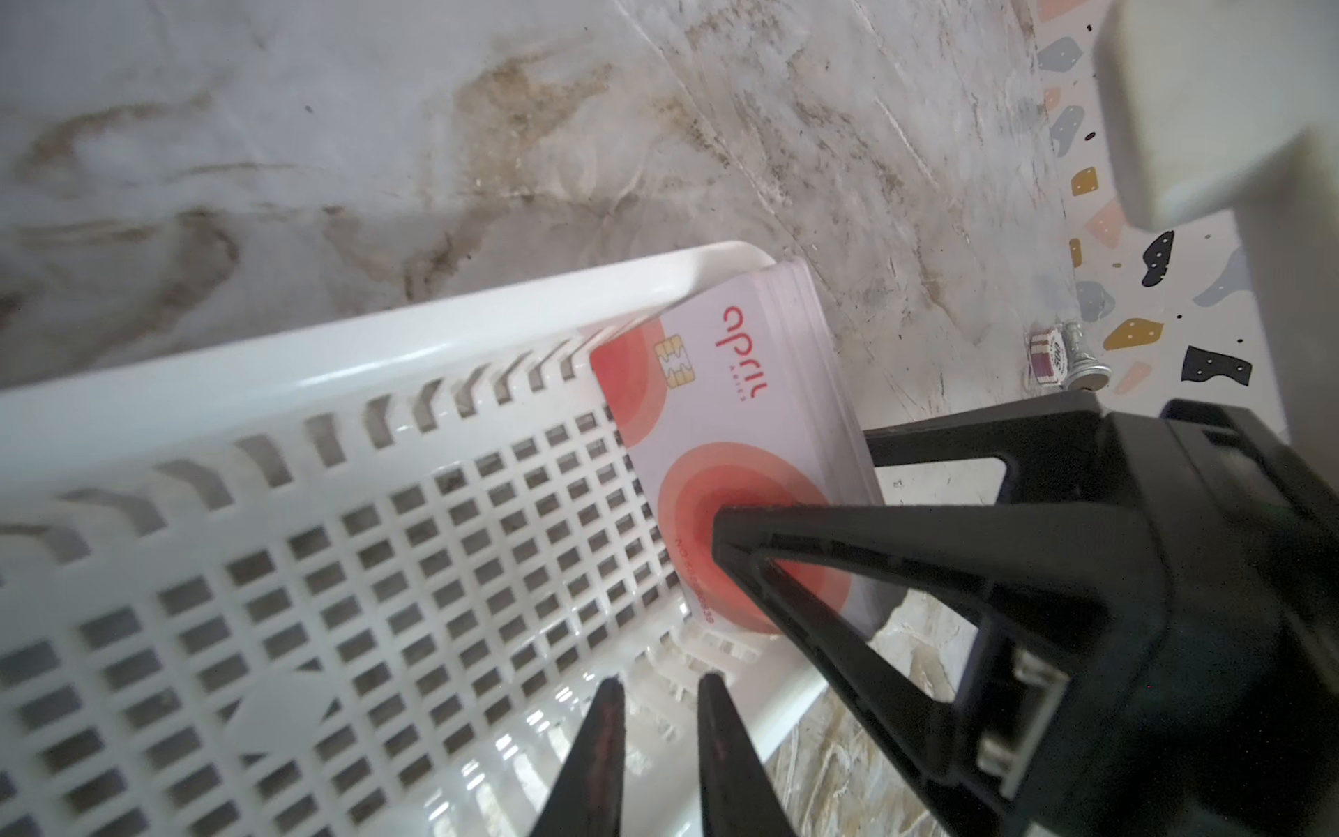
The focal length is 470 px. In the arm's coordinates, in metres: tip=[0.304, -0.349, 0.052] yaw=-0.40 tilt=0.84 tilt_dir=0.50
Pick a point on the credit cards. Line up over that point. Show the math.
Credit cards: pixel (731, 434)
Where the gripper would land: (577, 665)
Offset right in the image ≈ 0.022 m
Offset up in the image ≈ 0.055 m
Image right, in the arm's axes = (cos(yaw), sin(yaw)) = (cos(-0.40), sin(-0.40)) = (0.921, -0.389)
Image up, in the arm's axes = (-sin(yaw), cos(yaw)) = (0.389, 0.921)
Move = offset right * image right + offset up * image up = 0.022 * (0.921, -0.389) + 0.055 * (0.389, 0.921) = (0.042, 0.042) m
New position = tip + move = (0.304, -0.349) + (0.042, 0.042) = (0.346, -0.307) m
Distance to move = sqrt(0.042^2 + 0.042^2) = 0.059 m
Lined up before the move (within 0.02 m)? 0.059 >= 0.02, so no
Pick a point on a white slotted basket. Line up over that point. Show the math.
White slotted basket: pixel (347, 363)
Where the gripper would land: (577, 665)
Offset right in the image ≈ -0.057 m
Offset up in the image ≈ 0.057 m
Image right, in the arm's axes = (cos(yaw), sin(yaw)) = (cos(-0.40), sin(-0.40)) = (0.921, -0.389)
Image up, in the arm's axes = (-sin(yaw), cos(yaw)) = (0.389, 0.921)
Move = offset right * image right + offset up * image up = -0.057 * (0.921, -0.389) + 0.057 * (0.389, 0.921) = (-0.030, 0.075) m
New position = tip + move = (0.304, -0.349) + (-0.030, 0.075) = (0.274, -0.274) m
Distance to move = sqrt((-0.030)^2 + 0.075^2) = 0.081 m
Lined up before the move (within 0.02 m)? 0.081 >= 0.02, so no
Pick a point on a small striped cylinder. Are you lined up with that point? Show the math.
Small striped cylinder: pixel (1044, 359)
Where the gripper would land: (577, 665)
Offset right in the image ≈ 0.350 m
Offset up in the image ≈ 0.139 m
Image right, in the arm's axes = (cos(yaw), sin(yaw)) = (cos(-0.40), sin(-0.40)) = (0.921, -0.389)
Image up, in the arm's axes = (-sin(yaw), cos(yaw)) = (0.389, 0.921)
Move = offset right * image right + offset up * image up = 0.350 * (0.921, -0.389) + 0.139 * (0.389, 0.921) = (0.376, -0.008) m
New position = tip + move = (0.304, -0.349) + (0.376, -0.008) = (0.680, -0.357) m
Distance to move = sqrt(0.376^2 + (-0.008)^2) = 0.376 m
Lined up (within 0.02 m)? 0.376 >= 0.02, so no
